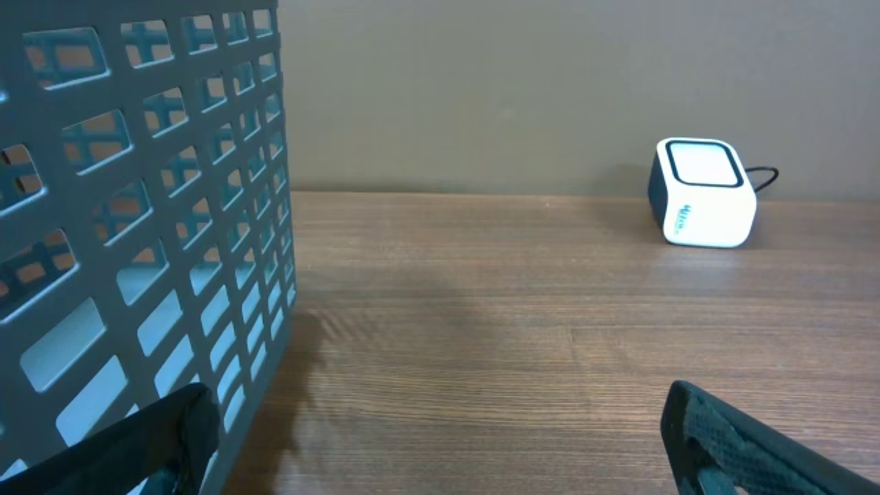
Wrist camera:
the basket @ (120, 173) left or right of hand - left
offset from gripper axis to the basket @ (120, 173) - 98 mm to the left and 33 mm up
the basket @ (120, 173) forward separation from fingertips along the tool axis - 61 mm
